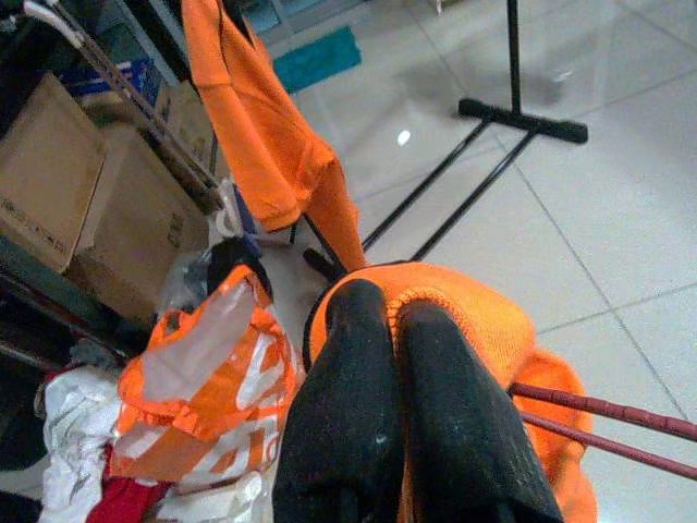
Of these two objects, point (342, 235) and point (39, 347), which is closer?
point (342, 235)

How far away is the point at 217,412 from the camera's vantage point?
700 millimetres

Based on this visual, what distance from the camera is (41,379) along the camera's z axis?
1049mm

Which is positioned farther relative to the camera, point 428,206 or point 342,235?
point 428,206

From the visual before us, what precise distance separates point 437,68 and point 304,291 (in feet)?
2.651

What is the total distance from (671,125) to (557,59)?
37.0 cm

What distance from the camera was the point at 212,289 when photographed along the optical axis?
100.8cm

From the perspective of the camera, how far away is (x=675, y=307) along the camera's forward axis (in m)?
0.760

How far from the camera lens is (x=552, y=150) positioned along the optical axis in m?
1.025

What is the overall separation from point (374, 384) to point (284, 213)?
527 mm

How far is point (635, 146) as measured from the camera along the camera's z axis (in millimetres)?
956

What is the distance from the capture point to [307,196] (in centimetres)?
60.7

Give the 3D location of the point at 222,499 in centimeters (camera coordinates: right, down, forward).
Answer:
(-23.2, 43.4, 80.5)

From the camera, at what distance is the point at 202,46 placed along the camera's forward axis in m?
0.473

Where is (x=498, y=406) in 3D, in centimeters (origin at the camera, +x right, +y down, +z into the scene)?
(2.1, 2.0, 6.2)

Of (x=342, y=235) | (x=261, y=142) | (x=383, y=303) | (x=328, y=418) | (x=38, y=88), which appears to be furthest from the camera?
(x=38, y=88)

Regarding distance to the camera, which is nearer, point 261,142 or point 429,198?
point 261,142

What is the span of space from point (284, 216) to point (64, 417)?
2.324 ft

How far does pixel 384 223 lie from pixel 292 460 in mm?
1012

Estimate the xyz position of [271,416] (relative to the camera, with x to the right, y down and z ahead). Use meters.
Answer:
(-0.144, 0.284, 0.813)

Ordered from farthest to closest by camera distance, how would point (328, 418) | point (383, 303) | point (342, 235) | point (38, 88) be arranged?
point (38, 88) > point (342, 235) > point (383, 303) > point (328, 418)

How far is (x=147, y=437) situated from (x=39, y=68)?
2.578ft

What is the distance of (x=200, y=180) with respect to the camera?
1178mm
